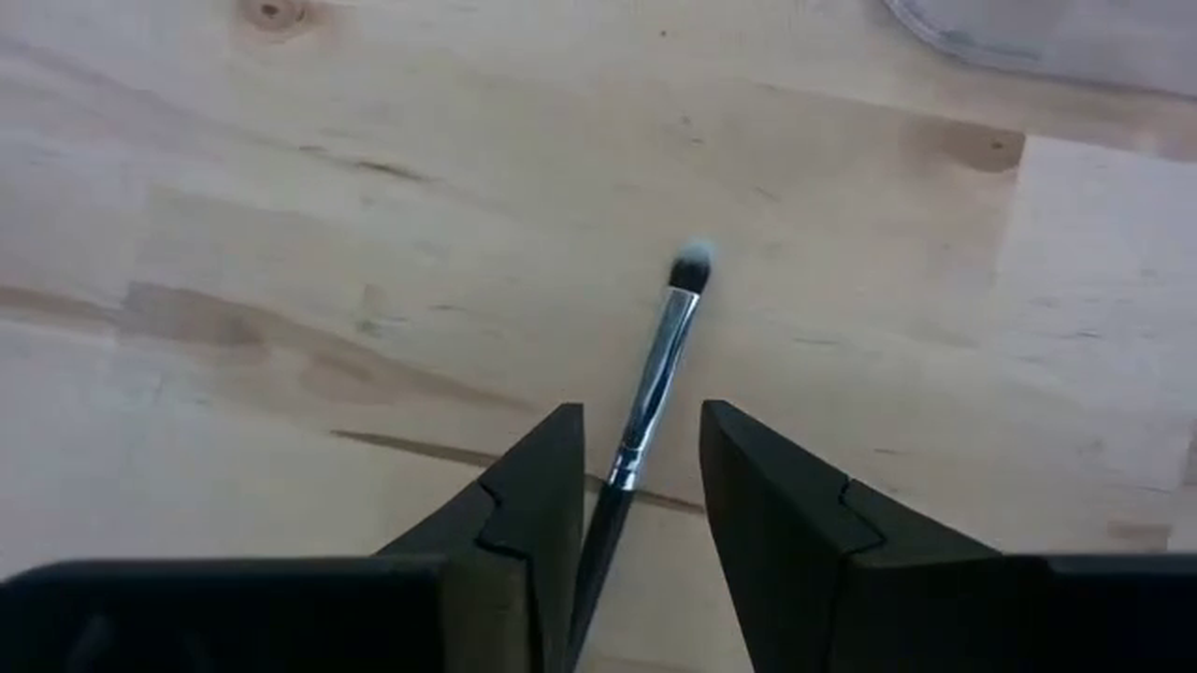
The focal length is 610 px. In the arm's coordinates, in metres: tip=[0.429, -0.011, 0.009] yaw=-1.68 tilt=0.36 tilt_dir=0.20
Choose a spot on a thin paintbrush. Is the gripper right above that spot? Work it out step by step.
Thin paintbrush: at (692, 262)
Where the gripper would land: (655, 421)
Error right in the picture ≈ 0.008 m
Error up in the picture ≈ 0.032 m
Picture right, in the arm's axes = (cos(yaw), sin(yaw)) = (cos(-1.68), sin(-1.68)) = (-0.109, -0.994)
Picture up, in the arm's axes = (-sin(yaw), cos(yaw)) = (0.994, -0.109)
Move = error right × picture right + error up × picture up = 0.008 × (-0.109, -0.994) + 0.032 × (0.994, -0.109) = (0.031, -0.011) m
Goal = tip + move = (0.429, -0.011) + (0.031, -0.011) = (0.460, -0.022) m
Length of the move = √(0.031² + (-0.011)²) = 0.033 m
Lined up (within 0.02 m)? 0.033 ≥ 0.02, so no
